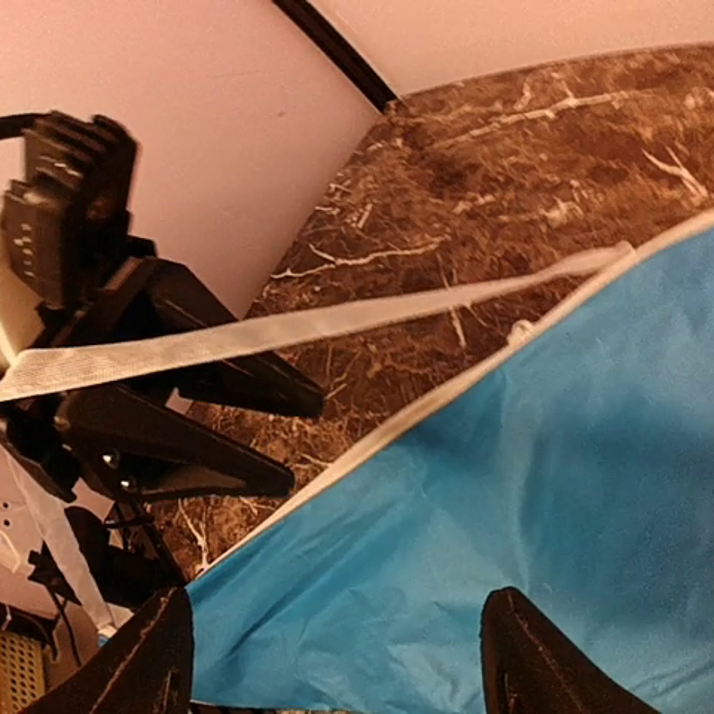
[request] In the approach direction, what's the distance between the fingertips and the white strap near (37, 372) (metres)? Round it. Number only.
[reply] 0.07
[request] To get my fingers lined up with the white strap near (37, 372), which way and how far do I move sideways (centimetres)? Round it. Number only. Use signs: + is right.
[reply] -10
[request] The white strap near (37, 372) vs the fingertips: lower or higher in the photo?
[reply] higher
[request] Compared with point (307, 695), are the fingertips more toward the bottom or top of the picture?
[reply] top
